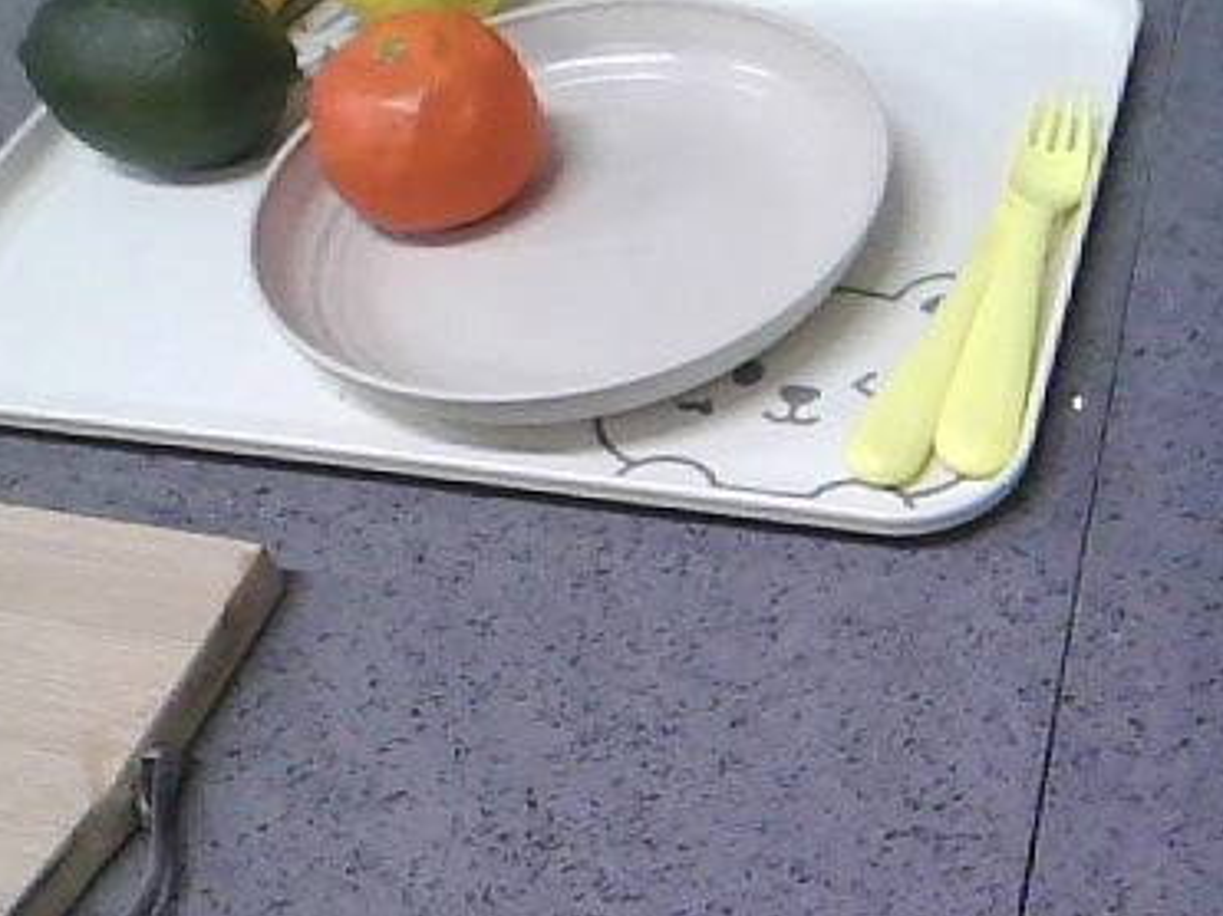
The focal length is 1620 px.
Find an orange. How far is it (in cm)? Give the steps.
Location: (430, 136)
Opposite edges: (325, 171), (525, 70)
Size in the image = √((525 - 325)² + (171 - 70)²) = 224 px
Physical size ≈ 6.9 cm
Depth = focal length · physical size / size in the image = 1620 · 6.9 / 224 = 49.9 cm
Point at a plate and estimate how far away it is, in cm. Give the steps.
Location: (700, 202)
Opposite edges: (314, 361), (850, 63)
Size in the image = √((850 - 314)² + (361 - 63)²) = 613 px
Physical size ≈ 20.0 cm
Depth = focal length · physical size / size in the image = 1620 · 20.0 / 613 = 52.9 cm
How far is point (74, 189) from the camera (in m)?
0.574
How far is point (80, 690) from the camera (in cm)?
40.7
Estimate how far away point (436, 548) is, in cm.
44.9
